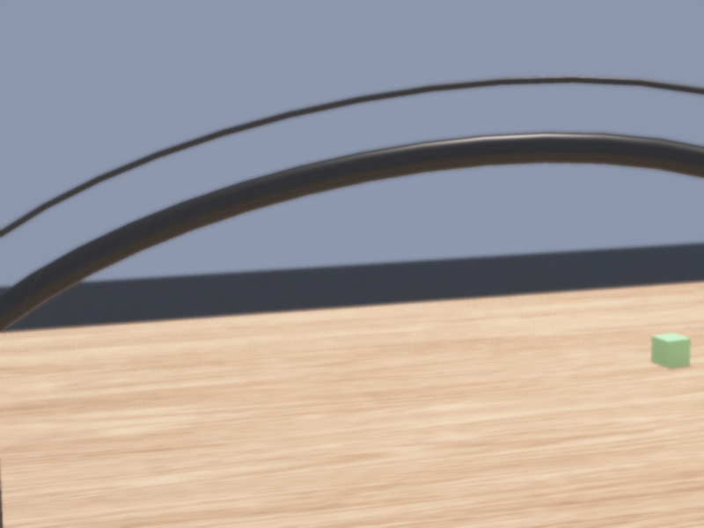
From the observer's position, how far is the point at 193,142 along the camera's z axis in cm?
68.7

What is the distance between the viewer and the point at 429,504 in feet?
2.51

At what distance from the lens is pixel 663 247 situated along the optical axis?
5.75 metres

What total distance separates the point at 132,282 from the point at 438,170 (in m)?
4.52

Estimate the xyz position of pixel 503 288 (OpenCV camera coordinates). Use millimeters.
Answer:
(470, 75, 5014)

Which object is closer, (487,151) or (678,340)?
(487,151)

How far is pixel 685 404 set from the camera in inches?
37.09

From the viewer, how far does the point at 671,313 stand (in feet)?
3.92

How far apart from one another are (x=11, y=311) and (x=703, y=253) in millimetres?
5168

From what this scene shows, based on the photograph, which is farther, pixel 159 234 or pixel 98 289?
pixel 98 289

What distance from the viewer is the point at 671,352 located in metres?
1.03

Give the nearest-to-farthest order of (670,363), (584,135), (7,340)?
(584,135) → (670,363) → (7,340)

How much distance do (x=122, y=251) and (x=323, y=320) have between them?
536mm

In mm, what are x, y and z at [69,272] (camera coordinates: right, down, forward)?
(-112, 3, 640)

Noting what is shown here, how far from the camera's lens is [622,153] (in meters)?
0.63

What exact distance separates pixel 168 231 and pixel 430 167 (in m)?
0.11

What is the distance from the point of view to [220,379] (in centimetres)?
100.0

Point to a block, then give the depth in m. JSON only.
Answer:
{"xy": [671, 350], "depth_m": 1.027}
